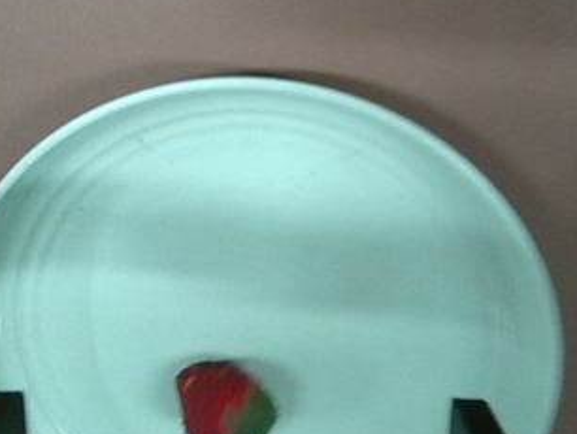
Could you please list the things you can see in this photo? I can see a pale mint-green plate, a small red and green object on it, two dark gripper tips and a brownish surface.
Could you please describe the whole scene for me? A round, pale mint-green plate rests on a plain brownish surface and fills most of the view. Near the bottom of the picture, a small red and green object that looks like a strawberry sits on the plate, partly cut off by the frame. The dark tips of what appears to be a gripper show at the lower left and lower right.
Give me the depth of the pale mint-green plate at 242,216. The depth is 24.3 cm.
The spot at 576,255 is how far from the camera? Depth: 24.7 cm.
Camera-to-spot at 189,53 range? Roughly 22.8 cm.
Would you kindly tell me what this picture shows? It shows a small red object with a green part, possibly a toy strawberry, on a pale mint-green plate, with dark gripper tips at the lower edges.
